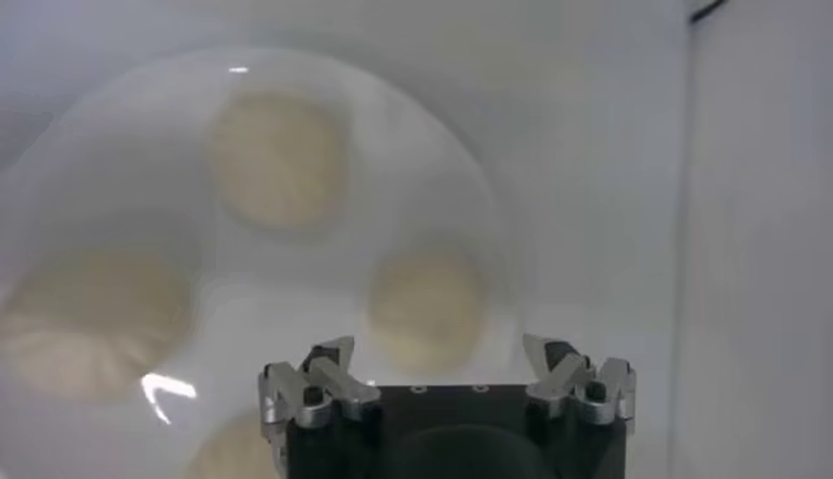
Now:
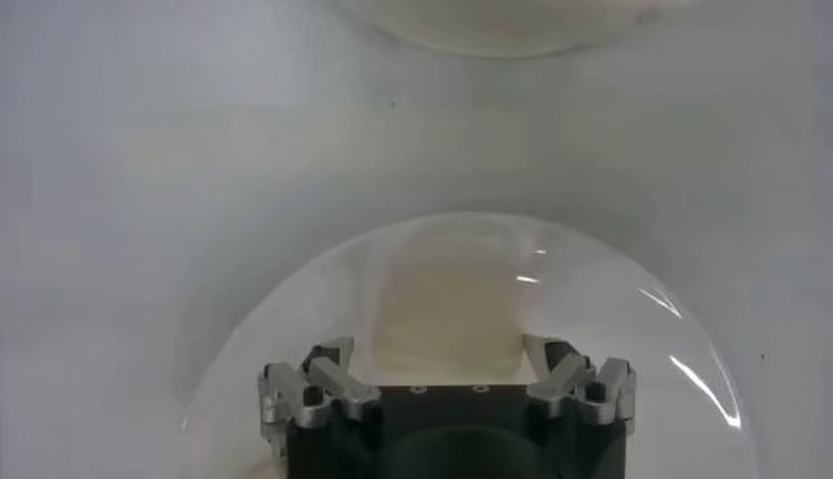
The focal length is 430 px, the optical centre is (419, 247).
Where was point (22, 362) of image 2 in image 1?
out of view
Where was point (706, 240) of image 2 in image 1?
[504, 127]
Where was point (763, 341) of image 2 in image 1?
[538, 212]
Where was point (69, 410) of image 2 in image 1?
out of view
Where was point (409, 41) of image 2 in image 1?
out of view
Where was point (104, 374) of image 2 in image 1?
out of view
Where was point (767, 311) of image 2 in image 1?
[543, 190]
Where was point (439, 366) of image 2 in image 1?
[270, 183]
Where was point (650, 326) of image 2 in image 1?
[451, 178]
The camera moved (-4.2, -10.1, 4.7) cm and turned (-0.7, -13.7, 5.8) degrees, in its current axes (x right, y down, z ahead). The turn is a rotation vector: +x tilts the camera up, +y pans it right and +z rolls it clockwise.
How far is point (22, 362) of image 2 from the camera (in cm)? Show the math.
In image 1: out of view, so can't triangulate
Depth ≈ 23.3 cm
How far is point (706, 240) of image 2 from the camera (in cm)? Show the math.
In image 1: (504, 127)
Lens distortion: small
With the camera's turn undone = (504, 127) rotated by (0.7, 13.7, -5.8) degrees = (604, 98)
Shift in y = 98 − 240 = -142 px
Pixels from centre = 98 − 247 = -149 px
Depth = (focal length × move down − pixels from centre × move ahead) / shift = (430 × (-10.1) − (-149) × 4.7) / (-142) = (-4343 − (-700.3)) / (-142) = -3642.7 / (-142) = 25.7 cm
